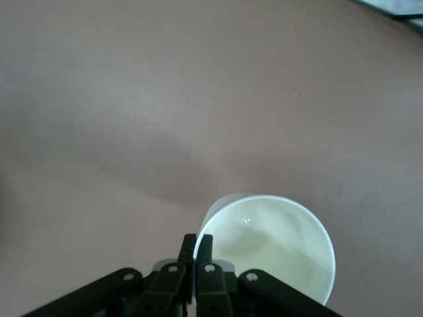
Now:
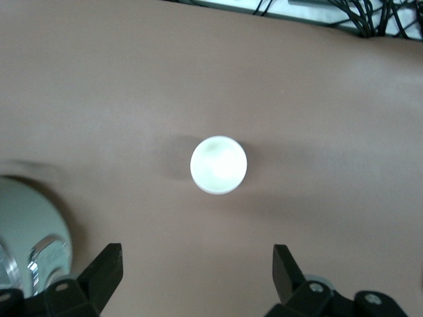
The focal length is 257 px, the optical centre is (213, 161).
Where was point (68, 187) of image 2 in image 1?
out of view
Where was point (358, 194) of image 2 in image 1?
[365, 272]
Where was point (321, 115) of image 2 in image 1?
[343, 144]
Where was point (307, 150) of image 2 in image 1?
[309, 188]
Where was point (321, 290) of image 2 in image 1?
on the gripper
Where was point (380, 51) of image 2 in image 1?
out of view
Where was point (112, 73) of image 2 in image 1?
[71, 10]
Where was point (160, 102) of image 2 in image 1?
[123, 65]
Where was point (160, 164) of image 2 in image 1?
[102, 148]
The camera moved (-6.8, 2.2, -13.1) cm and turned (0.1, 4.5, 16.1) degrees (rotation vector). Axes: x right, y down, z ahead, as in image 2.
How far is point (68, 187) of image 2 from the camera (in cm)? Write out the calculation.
In image 1: out of view, so can't triangulate
Depth by eye ≈ 42.8 cm
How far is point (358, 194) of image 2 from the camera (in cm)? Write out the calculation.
In image 1: (365, 272)
Lens distortion: small
Without the rotation = (365, 272) rotated by (-0.1, -4.5, -16.1) degrees = (362, 226)
Disparity in y = 226 − 194 = 32 px
Pixels from centre = 226 − 161 = 65 px
Depth = (focal length × move down − pixels from centre × move ahead) ÷ disparity = (257 × 2.2 − 65 × (-13.1)) ÷ 32 = (565.4 − (-851.5)) ÷ 32 = 1416.9 ÷ 32 = 44.3 cm
